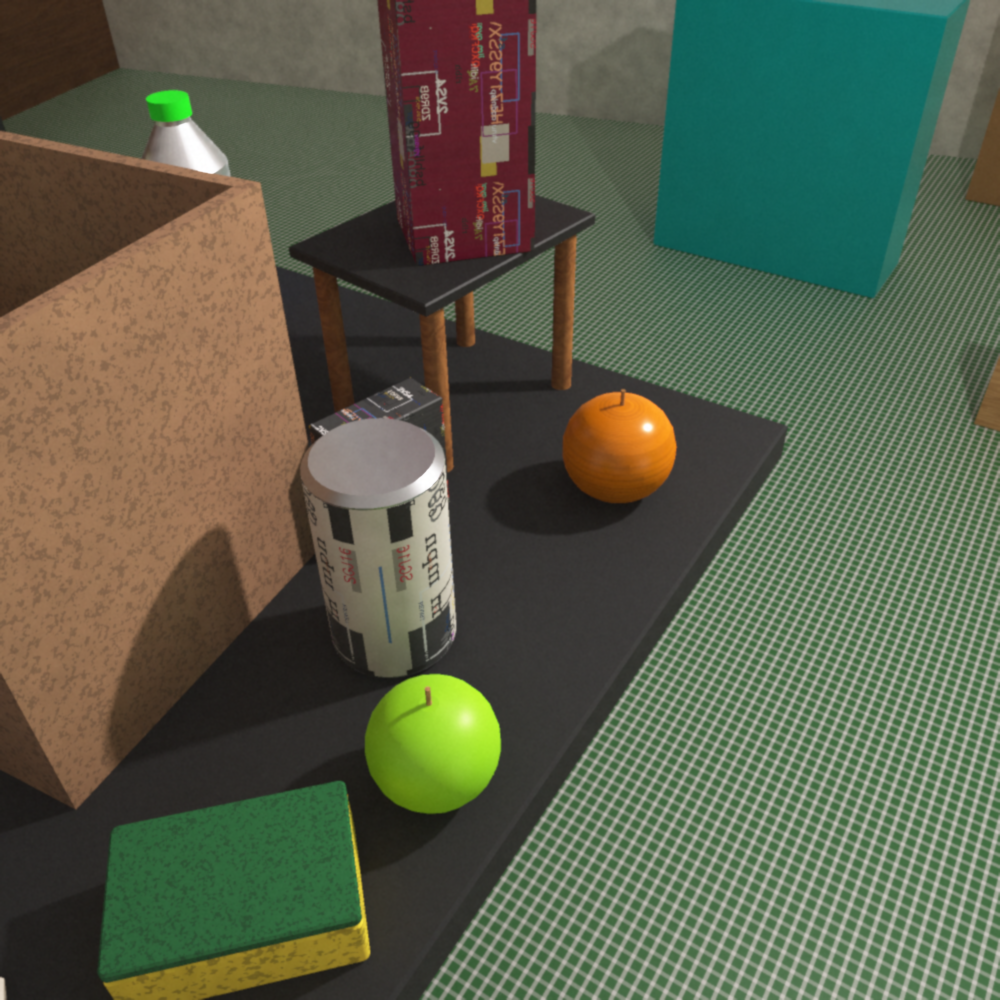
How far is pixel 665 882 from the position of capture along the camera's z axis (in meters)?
1.290

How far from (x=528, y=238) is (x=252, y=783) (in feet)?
1.120

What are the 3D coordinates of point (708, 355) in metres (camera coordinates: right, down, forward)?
(0.506, -0.351, 2.311)

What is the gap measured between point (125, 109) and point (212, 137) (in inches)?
21.24

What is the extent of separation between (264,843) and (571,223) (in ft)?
1.344

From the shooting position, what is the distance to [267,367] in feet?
1.549

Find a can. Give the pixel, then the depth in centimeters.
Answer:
[382,544], 42.6 centimeters

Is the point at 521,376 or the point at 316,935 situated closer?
the point at 316,935

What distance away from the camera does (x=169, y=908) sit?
362mm

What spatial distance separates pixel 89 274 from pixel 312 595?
229 millimetres

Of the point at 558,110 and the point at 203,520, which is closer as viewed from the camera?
the point at 203,520

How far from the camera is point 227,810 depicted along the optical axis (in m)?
0.393

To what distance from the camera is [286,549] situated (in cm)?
53.4

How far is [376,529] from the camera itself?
1.378ft

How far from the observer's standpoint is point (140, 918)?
1.178 ft

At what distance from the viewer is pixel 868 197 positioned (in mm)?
2371

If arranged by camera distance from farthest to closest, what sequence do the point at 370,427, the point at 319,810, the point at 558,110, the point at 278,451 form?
1. the point at 558,110
2. the point at 278,451
3. the point at 370,427
4. the point at 319,810

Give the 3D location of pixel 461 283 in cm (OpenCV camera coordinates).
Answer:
(-2.2, -12.4, 54.6)
